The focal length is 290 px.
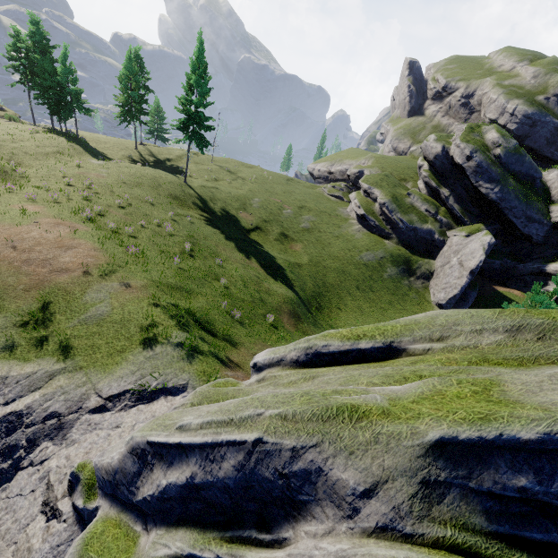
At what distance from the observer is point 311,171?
2445 inches

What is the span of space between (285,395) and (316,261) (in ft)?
97.9

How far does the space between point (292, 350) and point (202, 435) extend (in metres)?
2.22

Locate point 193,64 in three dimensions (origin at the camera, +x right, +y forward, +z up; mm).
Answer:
(-8836, 29823, 22329)

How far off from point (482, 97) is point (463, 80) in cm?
662

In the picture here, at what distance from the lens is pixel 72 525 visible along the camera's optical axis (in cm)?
718

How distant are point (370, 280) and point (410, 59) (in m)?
61.2

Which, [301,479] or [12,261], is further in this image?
[12,261]

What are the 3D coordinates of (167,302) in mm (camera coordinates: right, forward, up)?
(-5652, 14641, -1189)

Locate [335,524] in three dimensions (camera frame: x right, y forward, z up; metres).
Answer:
(0.64, 3.23, -2.77)

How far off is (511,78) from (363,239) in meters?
47.0

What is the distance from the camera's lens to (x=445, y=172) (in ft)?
124

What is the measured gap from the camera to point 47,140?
33570 millimetres

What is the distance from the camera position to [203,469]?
4.35 m

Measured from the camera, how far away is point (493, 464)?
2.72m

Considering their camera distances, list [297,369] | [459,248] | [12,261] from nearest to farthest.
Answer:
[297,369], [12,261], [459,248]

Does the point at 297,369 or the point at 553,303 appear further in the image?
the point at 553,303

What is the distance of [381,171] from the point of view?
4765 cm

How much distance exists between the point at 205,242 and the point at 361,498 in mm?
25647

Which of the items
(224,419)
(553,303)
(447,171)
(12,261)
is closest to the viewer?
(224,419)

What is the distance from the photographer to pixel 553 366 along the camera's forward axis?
145 inches

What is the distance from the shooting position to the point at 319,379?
504 cm

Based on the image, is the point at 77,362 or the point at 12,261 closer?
the point at 77,362
